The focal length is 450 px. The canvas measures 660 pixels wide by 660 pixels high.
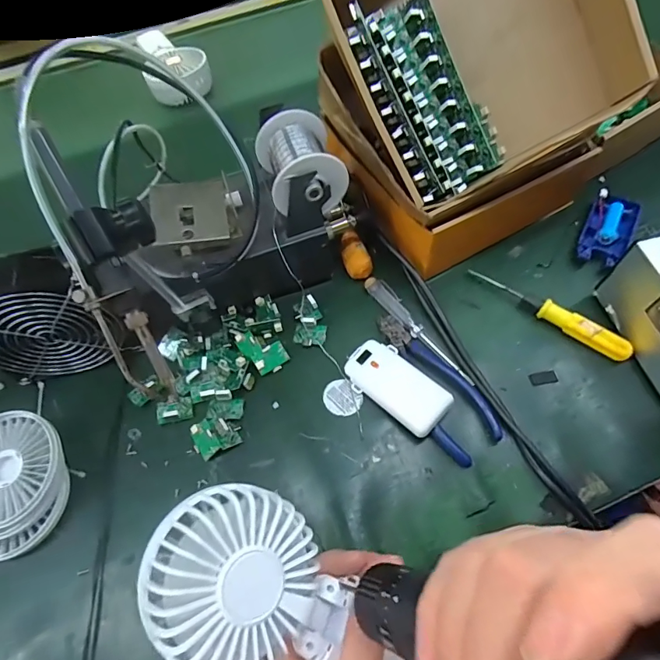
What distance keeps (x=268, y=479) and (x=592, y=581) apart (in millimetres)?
287

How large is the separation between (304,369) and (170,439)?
13.2 cm

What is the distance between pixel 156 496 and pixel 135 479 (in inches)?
0.98

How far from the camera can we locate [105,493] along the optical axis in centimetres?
37.6

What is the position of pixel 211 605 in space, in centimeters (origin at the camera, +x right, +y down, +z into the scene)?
(-5.5, 12.8, 20.8)

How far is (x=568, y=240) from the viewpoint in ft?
1.533

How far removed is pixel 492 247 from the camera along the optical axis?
0.472m

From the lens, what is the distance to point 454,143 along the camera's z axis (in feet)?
1.293

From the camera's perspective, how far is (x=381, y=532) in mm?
343

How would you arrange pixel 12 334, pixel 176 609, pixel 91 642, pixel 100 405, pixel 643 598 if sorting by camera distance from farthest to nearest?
pixel 100 405, pixel 12 334, pixel 91 642, pixel 176 609, pixel 643 598

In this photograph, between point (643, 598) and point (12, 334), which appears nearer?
point (643, 598)

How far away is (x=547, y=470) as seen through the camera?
34.9 centimetres

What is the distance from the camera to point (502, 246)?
0.473 meters

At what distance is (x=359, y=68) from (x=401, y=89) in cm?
3.8

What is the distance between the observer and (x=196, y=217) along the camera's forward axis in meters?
0.392

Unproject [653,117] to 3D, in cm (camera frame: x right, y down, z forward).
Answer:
(35.7, -23.5, 49.4)

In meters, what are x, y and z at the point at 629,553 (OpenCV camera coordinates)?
(0.073, 0.055, 0.109)

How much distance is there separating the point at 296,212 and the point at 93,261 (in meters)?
0.167

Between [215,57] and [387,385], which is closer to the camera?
[387,385]

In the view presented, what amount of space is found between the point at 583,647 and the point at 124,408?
398 mm

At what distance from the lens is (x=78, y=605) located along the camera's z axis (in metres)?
0.332

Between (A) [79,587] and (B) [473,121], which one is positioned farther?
(B) [473,121]

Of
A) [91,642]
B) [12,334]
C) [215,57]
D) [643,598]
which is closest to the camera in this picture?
[643,598]
